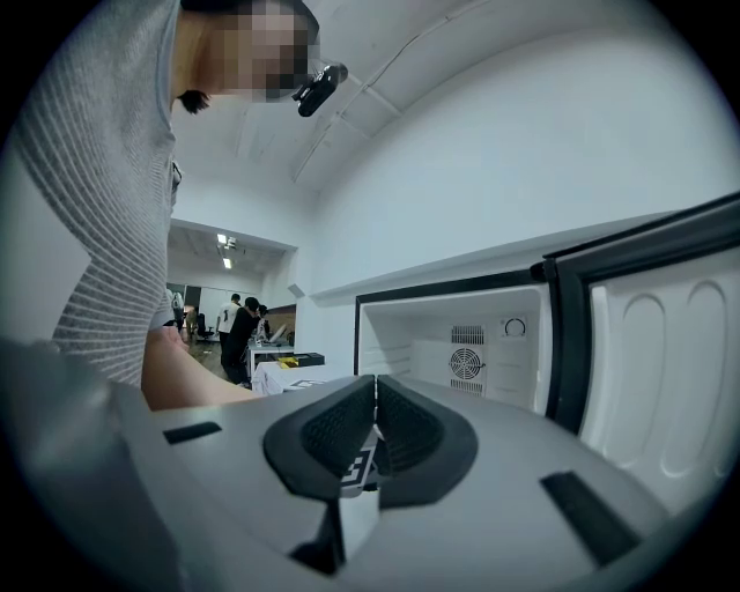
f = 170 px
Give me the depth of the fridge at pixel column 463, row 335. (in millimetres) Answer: about 428 millimetres
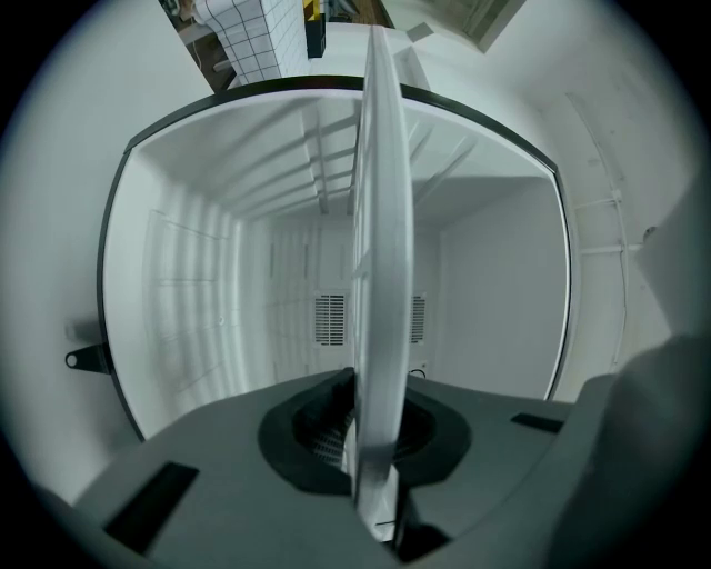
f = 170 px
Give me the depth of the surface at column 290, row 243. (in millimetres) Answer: about 267 millimetres
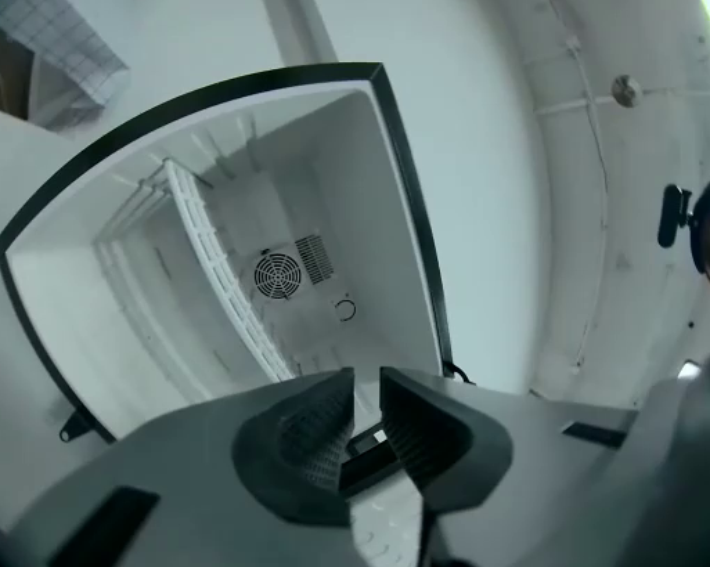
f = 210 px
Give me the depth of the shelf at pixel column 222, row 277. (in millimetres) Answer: about 200 millimetres
